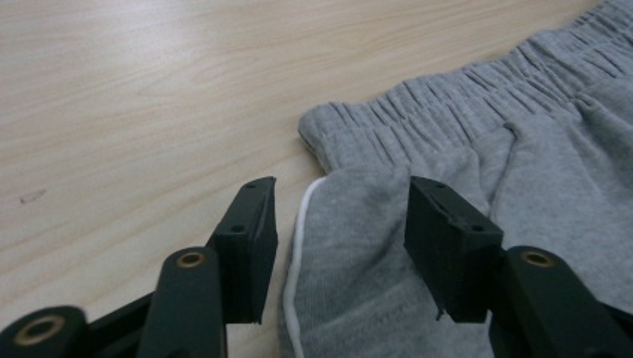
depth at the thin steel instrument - Not found
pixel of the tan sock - Not in frame
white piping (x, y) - x=299, y=246
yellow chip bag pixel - Not found
